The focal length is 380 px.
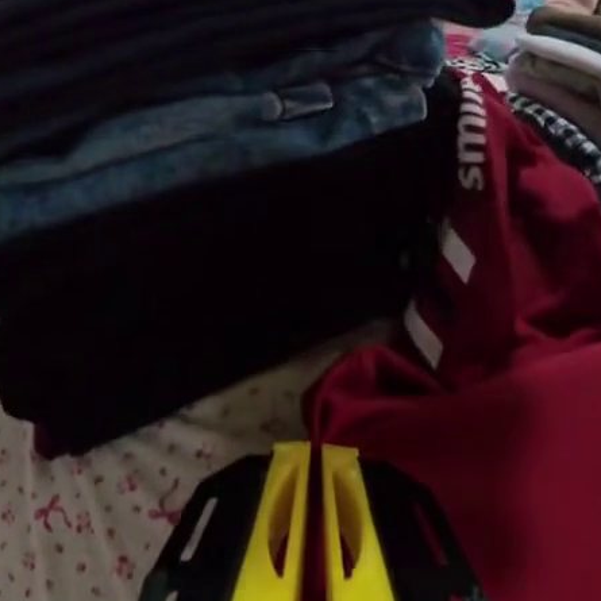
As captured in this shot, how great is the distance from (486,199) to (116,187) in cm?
16.6

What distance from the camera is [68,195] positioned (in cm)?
13.4

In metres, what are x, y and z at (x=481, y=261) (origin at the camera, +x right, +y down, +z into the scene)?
(0.090, -0.025, 0.187)

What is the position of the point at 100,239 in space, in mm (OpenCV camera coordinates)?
(-80, -30, 148)

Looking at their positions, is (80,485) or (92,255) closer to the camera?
(92,255)

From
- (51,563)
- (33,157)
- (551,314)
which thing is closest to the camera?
(33,157)

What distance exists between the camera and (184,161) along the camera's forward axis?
0.15 meters

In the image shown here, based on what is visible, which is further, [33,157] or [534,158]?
[534,158]

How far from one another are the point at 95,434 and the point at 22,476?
7.8 cm

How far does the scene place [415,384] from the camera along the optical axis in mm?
203

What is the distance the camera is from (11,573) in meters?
0.16

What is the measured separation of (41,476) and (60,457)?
0.068 ft

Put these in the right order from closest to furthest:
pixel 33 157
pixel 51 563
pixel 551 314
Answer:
1. pixel 33 157
2. pixel 51 563
3. pixel 551 314

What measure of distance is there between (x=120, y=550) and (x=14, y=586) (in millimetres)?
93

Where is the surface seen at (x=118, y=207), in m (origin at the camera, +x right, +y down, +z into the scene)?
(-0.070, -0.041, 0.144)

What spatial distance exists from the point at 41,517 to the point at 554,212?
1.240 ft

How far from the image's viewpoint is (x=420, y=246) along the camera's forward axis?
221mm

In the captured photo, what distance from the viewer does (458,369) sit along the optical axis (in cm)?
19.6

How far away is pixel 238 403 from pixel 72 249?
0.13m

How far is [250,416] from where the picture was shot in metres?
0.21

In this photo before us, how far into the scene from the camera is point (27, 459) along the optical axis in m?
0.21

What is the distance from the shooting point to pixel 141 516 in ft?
0.58
